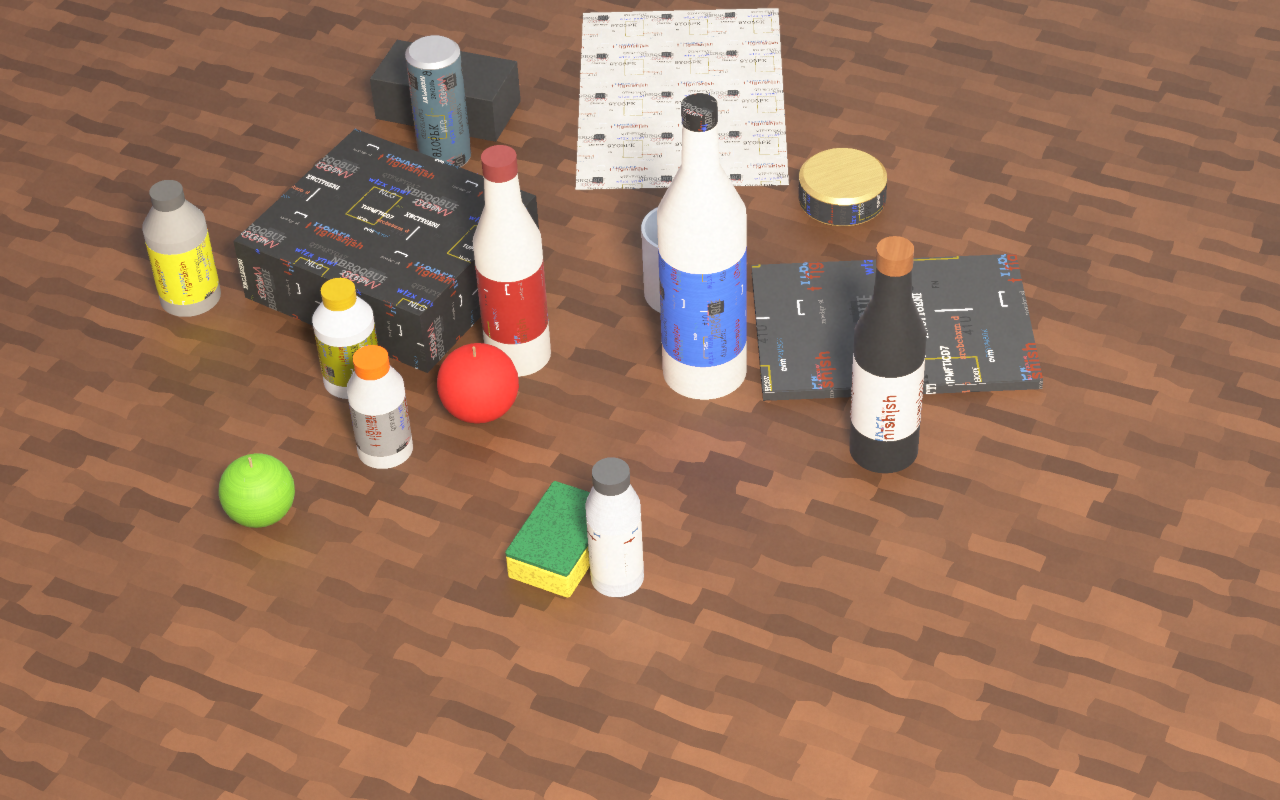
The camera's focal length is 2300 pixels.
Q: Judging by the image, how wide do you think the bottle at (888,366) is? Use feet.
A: 0.2 ft
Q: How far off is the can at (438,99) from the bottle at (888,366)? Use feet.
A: 1.9 ft
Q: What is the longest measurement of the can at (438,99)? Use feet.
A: 0.4 ft
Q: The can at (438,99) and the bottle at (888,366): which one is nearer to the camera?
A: the bottle
